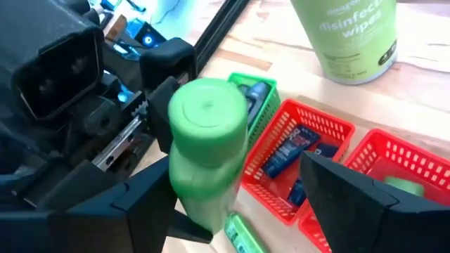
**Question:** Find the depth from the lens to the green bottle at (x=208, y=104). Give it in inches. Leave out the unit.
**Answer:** 2.7

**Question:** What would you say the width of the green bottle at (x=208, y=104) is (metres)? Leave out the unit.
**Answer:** 0.026

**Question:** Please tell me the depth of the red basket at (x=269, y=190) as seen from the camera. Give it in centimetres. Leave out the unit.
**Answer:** 37.3

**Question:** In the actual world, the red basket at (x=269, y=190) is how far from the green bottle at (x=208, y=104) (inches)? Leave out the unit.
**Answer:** 13.1

